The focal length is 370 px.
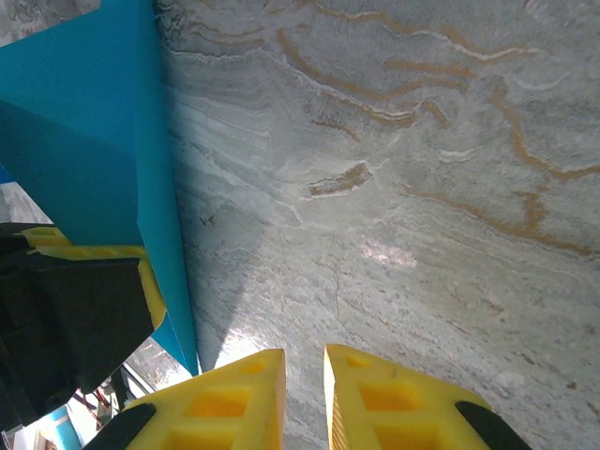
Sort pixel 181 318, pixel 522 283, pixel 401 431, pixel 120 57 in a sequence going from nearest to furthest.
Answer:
pixel 401 431 → pixel 522 283 → pixel 120 57 → pixel 181 318

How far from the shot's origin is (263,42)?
11.8cm

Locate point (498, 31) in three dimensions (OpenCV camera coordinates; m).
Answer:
(0.040, -0.040, 0.074)

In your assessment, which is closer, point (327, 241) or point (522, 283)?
point (522, 283)

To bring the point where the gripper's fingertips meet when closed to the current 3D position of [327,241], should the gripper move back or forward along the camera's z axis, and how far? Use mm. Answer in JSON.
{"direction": "forward", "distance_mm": 30}

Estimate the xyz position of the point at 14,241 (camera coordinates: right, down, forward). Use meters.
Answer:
(-0.120, 0.007, 0.152)

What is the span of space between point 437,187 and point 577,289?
37 millimetres

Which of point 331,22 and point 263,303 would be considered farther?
point 263,303

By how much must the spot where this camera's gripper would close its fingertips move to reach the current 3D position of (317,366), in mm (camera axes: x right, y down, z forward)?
(5, 21, 52)

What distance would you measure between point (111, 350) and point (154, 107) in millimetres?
105

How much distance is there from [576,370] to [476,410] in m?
0.039

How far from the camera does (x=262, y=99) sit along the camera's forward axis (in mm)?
125

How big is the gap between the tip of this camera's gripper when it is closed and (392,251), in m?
0.040

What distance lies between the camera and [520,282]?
0.278 ft

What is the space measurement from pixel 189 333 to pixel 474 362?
0.157m

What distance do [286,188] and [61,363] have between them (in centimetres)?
11.2

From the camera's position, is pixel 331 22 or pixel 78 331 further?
pixel 78 331

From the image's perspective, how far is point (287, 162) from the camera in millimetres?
126

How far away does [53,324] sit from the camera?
13.6cm

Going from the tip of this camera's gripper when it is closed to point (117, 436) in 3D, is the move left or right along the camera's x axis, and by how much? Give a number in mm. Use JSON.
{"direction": "left", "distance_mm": 29}

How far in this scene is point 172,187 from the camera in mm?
181

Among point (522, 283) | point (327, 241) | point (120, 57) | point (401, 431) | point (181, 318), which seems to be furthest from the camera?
point (181, 318)

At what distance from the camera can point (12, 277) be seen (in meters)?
0.124

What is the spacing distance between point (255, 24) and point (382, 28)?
0.047 meters

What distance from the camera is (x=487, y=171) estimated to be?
0.273 feet

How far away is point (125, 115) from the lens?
0.507ft

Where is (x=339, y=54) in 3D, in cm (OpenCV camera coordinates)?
(1.1, -4.7, 10.1)
